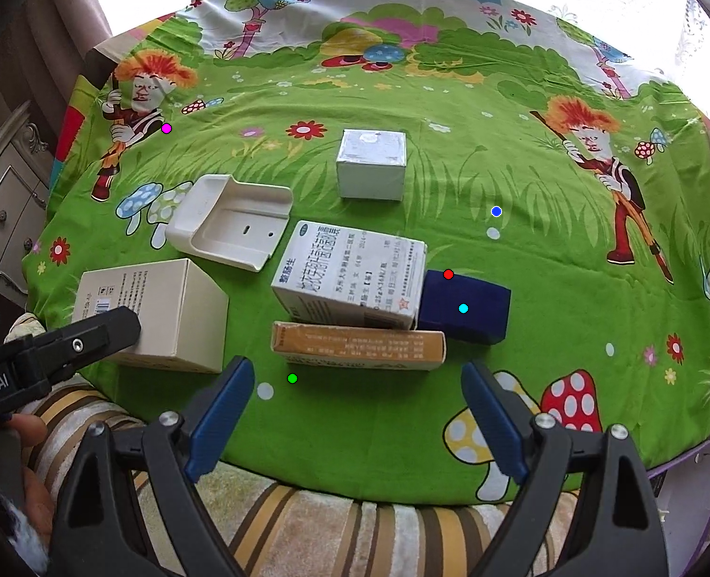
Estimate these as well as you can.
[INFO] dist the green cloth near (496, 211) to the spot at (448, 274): 3 inches
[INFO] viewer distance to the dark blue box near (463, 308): 5 inches
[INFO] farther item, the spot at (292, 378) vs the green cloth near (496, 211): the green cloth near (496, 211)
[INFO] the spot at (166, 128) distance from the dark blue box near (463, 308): 15 inches
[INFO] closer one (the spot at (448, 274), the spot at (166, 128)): the spot at (448, 274)
